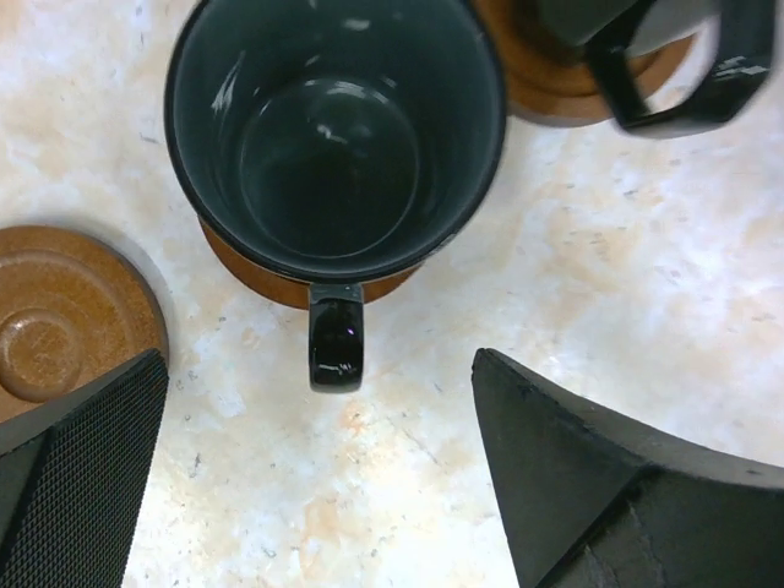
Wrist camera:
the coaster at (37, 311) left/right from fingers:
left 120 millimeters
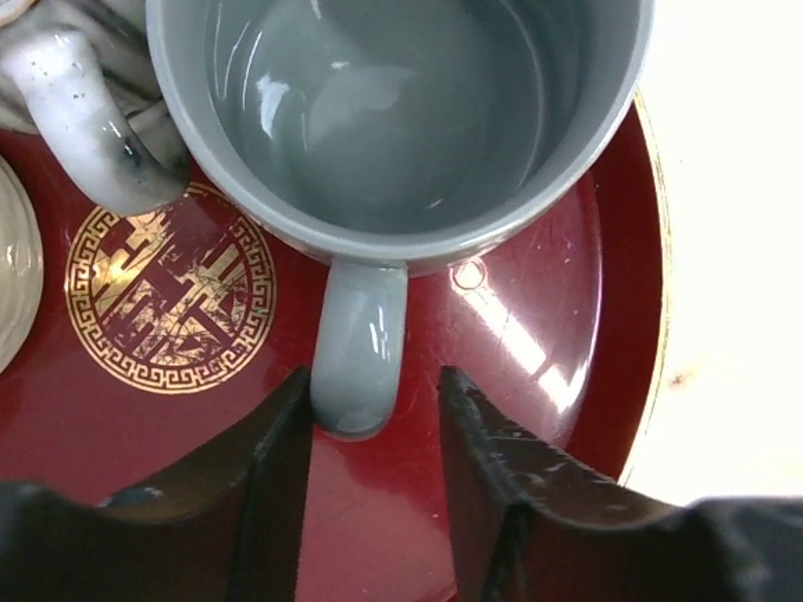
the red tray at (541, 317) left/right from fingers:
right 53 millimeters
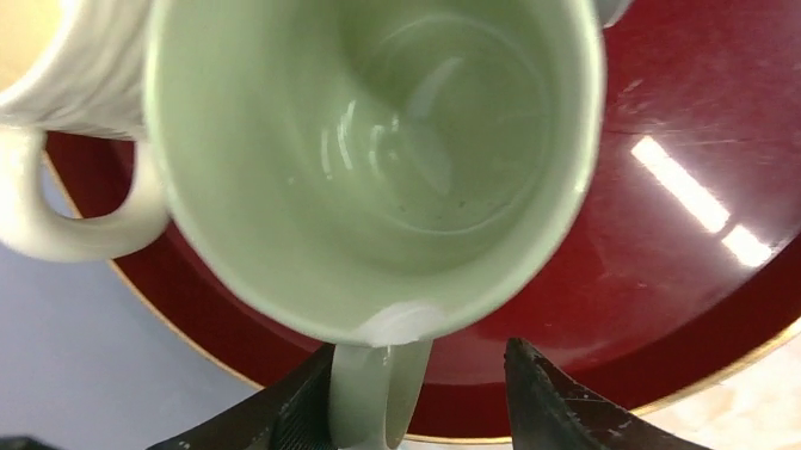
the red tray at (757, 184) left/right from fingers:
right 101 millimeters
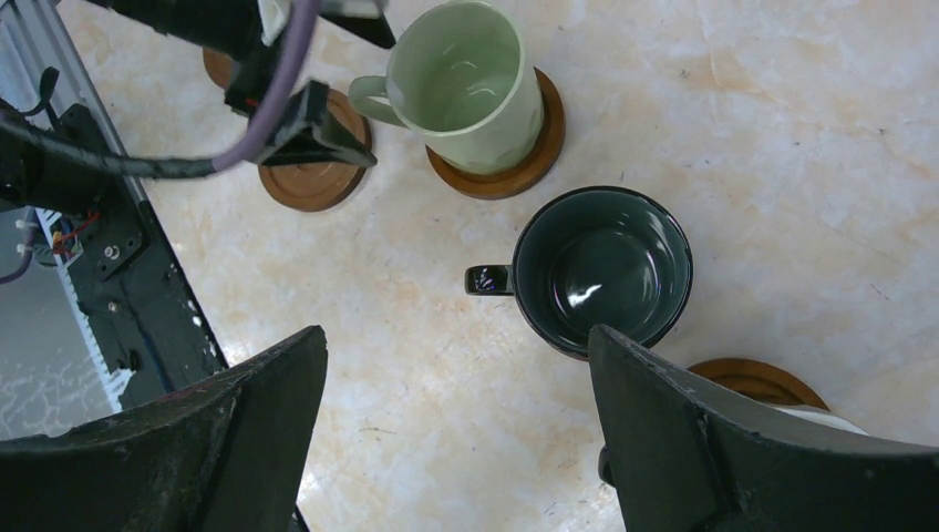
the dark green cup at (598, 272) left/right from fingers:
right 91 millimeters
